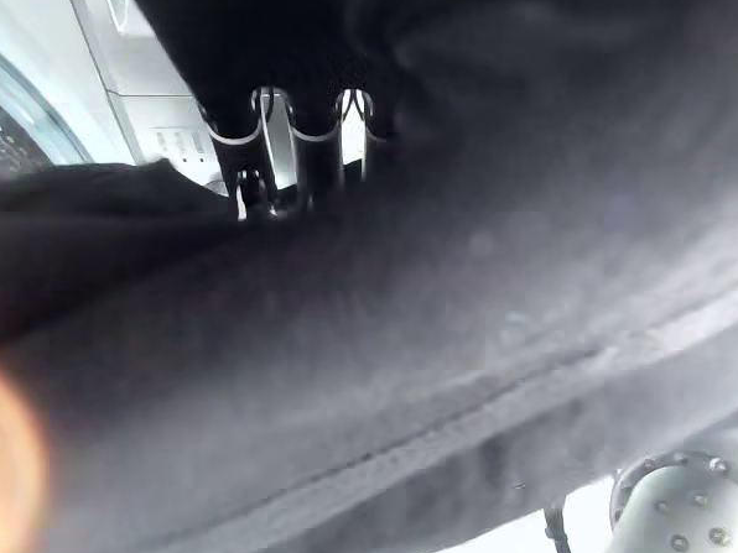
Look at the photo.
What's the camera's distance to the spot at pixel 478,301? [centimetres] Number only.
6.2
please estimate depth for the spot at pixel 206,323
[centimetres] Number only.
6.1
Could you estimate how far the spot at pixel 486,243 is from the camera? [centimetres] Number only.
6.1
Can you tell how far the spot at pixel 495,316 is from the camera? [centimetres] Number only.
6.1
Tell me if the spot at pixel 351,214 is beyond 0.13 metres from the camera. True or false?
false
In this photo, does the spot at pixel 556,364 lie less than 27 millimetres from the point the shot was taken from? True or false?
false
